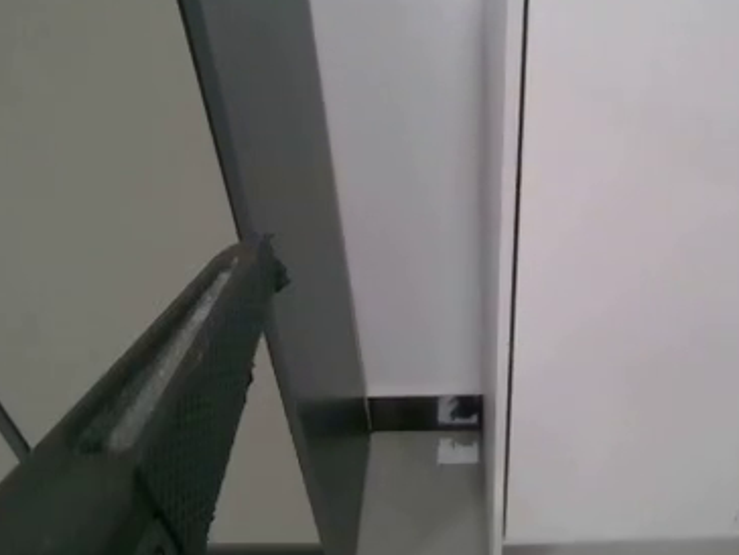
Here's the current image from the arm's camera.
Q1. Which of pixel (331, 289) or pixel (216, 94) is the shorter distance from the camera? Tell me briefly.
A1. It's pixel (216, 94).

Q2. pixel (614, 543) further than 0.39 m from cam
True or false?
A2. true

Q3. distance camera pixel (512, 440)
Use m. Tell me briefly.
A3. It's about 0.604 m away.

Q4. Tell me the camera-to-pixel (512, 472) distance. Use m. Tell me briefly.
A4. That's 0.636 m.

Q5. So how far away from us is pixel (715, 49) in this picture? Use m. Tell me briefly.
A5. Maybe 0.366 m.

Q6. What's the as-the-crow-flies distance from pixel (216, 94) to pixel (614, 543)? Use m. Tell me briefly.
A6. 0.653 m

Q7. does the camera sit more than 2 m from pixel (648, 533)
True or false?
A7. false

